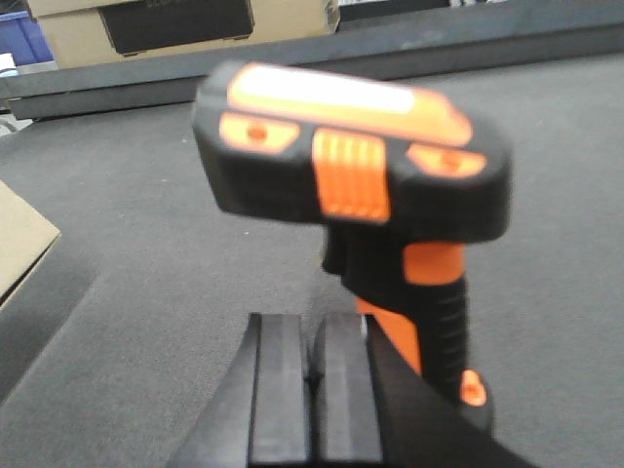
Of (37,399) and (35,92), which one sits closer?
(37,399)

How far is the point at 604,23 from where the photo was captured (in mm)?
640

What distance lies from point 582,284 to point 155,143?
21.36 inches

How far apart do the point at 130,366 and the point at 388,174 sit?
245mm

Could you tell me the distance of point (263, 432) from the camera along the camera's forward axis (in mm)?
76

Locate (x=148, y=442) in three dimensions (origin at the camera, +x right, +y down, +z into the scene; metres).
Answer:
(-0.088, 0.121, 0.262)

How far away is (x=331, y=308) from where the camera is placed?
332mm

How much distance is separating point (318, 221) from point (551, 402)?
0.178 metres

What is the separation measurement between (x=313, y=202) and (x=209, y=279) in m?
0.251

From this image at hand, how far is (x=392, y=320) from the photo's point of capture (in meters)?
0.187

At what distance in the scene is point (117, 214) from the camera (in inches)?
19.62

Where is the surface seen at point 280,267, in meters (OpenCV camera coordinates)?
(-0.025, 0.039, 0.380)

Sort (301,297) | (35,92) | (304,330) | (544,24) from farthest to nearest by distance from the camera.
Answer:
(35,92)
(544,24)
(301,297)
(304,330)

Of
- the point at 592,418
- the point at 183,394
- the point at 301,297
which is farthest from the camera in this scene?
the point at 301,297

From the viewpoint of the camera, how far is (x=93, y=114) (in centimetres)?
83.0

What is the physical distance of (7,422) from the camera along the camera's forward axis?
0.286 metres

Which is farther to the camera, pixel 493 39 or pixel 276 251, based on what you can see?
pixel 493 39

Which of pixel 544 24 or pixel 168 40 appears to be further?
pixel 168 40

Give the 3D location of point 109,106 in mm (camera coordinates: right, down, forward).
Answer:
(-338, -186, 809)

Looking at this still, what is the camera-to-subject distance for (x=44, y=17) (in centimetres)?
75.8

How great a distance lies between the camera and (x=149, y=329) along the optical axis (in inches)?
13.40

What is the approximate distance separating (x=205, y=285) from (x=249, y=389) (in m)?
0.298

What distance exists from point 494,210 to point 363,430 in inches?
3.55
